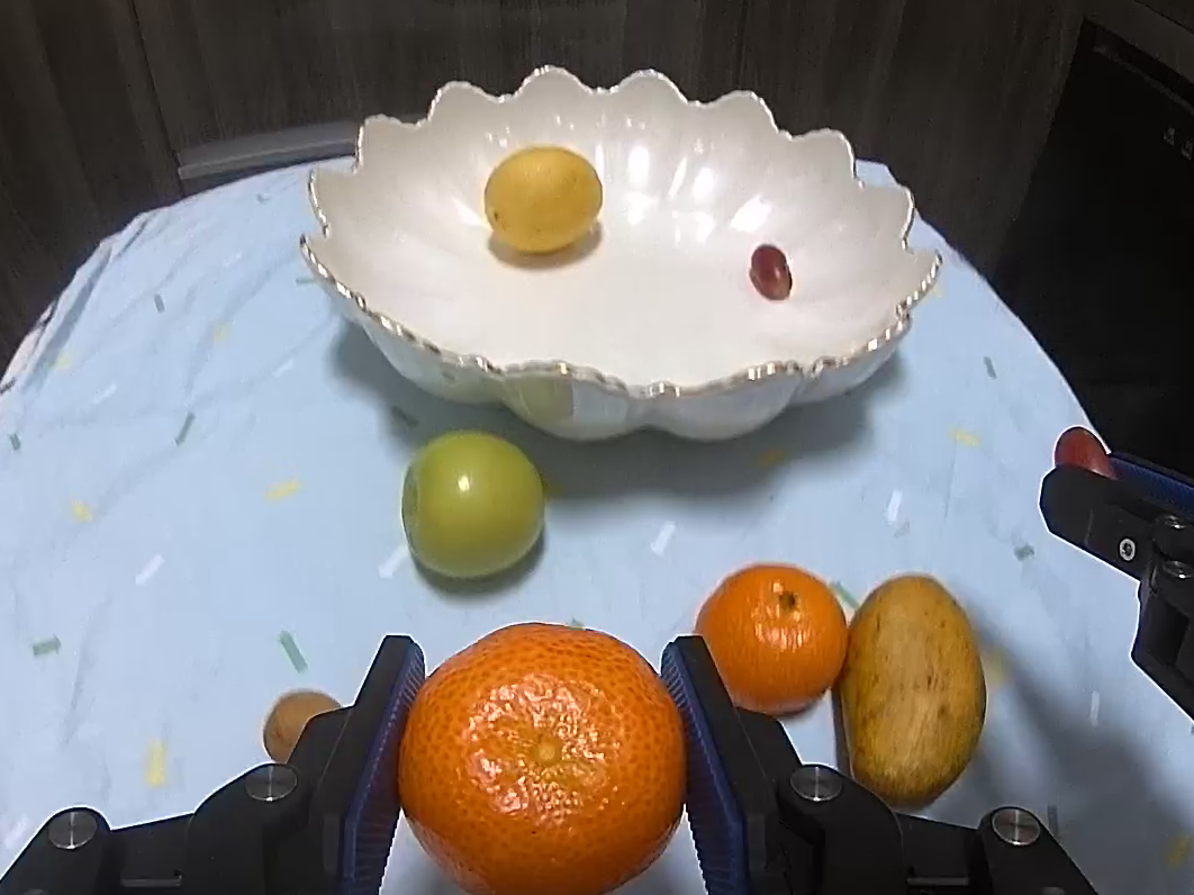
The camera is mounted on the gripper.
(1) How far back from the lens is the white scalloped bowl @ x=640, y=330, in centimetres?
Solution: That's 30.9 centimetres.
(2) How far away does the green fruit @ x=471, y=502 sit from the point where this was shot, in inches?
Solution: Estimated at 8.2 inches.
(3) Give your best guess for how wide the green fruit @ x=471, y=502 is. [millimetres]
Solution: Probably around 44 millimetres.
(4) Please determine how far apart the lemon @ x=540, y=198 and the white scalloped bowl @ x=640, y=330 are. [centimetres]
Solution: About 8.0 centimetres apart.
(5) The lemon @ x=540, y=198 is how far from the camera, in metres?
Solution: 0.312 metres, roughly.
